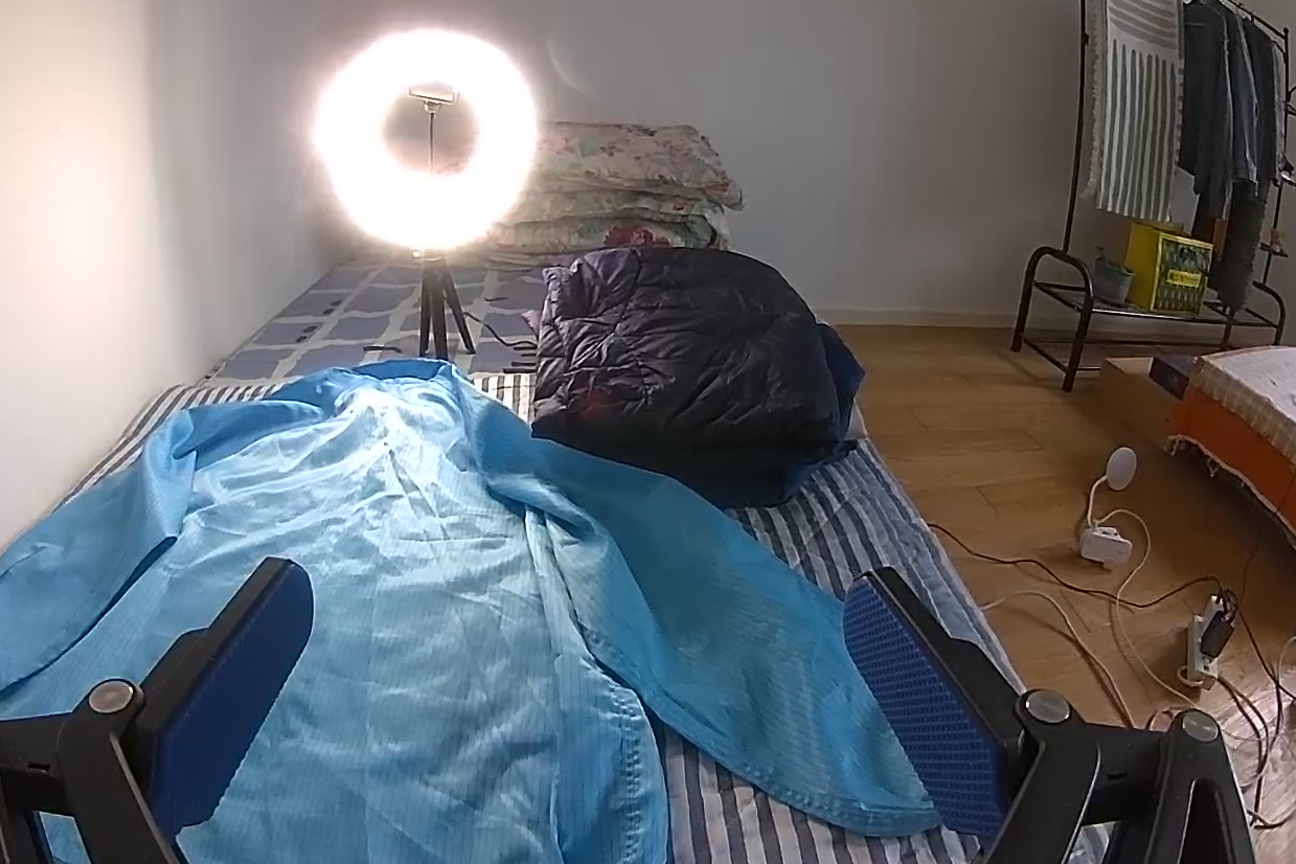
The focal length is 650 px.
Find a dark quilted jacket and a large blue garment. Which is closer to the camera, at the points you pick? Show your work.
Dark quilted jacket: at (663, 349), depth ≈ 61.9 cm
Large blue garment: at (449, 798), depth ≈ 33.5 cm
Compare the depths: 33.5 < 61.9
Closer to the camera: large blue garment
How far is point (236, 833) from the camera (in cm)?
28.6
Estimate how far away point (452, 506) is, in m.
0.63
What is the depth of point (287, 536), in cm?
57.9
